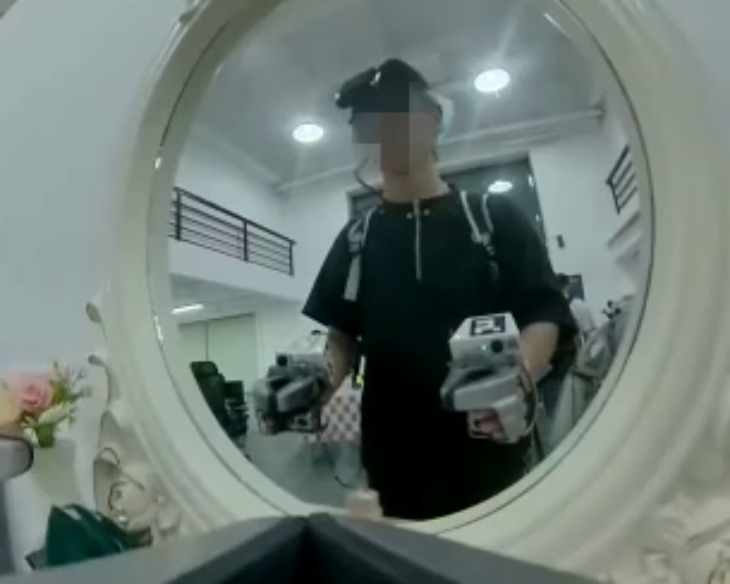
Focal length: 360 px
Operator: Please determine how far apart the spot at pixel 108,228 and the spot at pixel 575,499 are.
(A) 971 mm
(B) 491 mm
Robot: B
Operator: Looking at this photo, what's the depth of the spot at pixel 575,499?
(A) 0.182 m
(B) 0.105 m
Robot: A
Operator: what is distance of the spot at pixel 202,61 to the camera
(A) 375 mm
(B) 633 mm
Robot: A
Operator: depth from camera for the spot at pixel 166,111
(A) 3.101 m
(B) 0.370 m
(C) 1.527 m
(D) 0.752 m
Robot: B
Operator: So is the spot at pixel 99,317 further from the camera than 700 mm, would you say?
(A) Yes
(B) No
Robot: B
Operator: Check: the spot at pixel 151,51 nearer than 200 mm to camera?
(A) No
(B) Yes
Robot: A
